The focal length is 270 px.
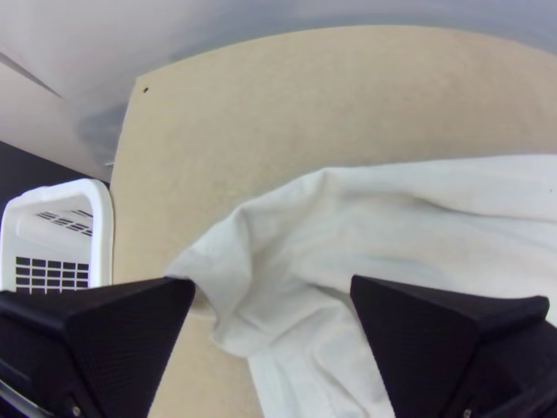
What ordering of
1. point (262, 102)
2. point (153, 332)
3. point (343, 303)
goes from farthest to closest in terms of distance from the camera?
point (262, 102)
point (343, 303)
point (153, 332)

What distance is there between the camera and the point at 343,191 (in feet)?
0.504

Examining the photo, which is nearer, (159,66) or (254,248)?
(254,248)

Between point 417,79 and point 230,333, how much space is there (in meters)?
0.215

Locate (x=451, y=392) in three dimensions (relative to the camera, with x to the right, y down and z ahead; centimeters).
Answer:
(4.4, 4.6, 4.4)

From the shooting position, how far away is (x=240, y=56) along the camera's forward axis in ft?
0.688

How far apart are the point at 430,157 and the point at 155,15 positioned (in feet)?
1.257

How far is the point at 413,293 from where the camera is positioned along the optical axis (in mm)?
69

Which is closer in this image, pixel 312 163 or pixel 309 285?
pixel 309 285

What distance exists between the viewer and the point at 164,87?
22.9 centimetres

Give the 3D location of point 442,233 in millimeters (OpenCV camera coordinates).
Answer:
(99, 14, 139)

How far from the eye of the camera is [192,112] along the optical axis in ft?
0.687

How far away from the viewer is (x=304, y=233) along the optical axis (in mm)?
150

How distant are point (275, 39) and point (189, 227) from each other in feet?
0.580

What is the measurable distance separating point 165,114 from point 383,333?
0.774 feet

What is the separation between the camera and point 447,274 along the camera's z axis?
13.4 cm

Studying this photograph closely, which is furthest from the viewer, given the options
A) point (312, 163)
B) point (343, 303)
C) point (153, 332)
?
point (312, 163)

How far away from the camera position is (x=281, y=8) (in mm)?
281

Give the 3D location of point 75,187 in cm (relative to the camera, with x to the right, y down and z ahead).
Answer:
(-21.4, -2.4, 22.2)

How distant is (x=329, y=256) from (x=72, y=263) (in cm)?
58.3

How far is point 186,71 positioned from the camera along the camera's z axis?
0.738ft

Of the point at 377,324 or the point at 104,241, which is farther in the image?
the point at 104,241

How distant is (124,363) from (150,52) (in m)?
0.447
